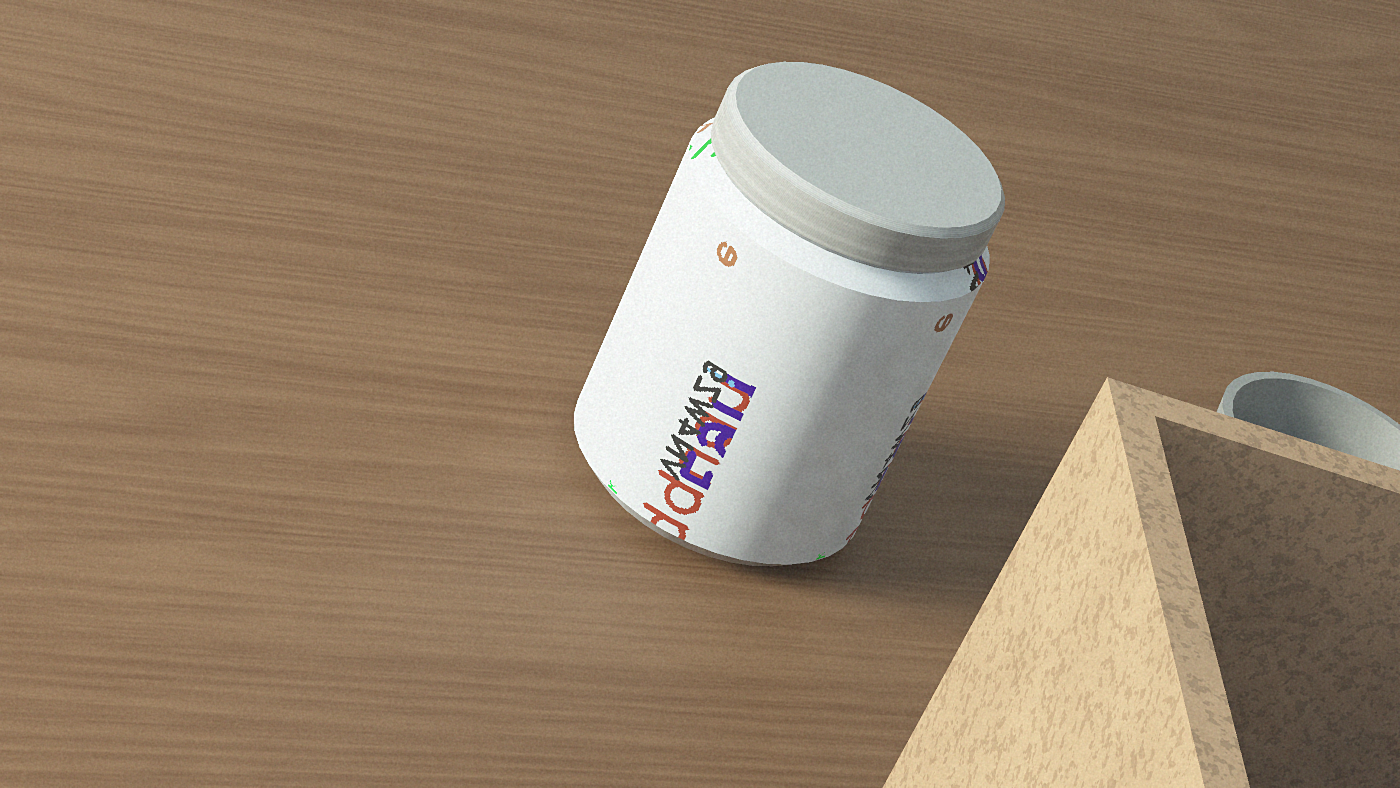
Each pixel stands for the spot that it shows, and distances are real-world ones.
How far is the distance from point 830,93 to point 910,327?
7.2cm

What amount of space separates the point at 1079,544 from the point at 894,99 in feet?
1.098

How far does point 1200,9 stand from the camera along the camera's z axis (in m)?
1.298

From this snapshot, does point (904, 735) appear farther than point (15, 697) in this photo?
Yes

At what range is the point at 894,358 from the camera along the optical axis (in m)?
0.798

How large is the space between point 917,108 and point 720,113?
64 millimetres

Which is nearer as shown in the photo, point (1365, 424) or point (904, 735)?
point (904, 735)

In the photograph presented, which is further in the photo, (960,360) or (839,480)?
(960,360)

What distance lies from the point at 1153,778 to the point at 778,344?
34.5 centimetres

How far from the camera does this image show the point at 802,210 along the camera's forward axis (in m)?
0.776

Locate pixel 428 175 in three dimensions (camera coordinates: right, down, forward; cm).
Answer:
(-8.4, -6.8, 94.4)

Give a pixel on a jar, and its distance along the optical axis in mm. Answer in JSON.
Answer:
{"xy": [788, 314], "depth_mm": 786}

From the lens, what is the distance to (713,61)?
1083 millimetres

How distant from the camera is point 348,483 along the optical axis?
0.800 metres

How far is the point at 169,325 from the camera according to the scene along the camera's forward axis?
828 mm

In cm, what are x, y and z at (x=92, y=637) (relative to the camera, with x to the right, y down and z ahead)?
(-14.3, 5.7, 71.4)

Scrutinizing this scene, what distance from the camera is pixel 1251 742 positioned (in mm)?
563

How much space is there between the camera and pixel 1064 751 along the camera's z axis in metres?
0.494
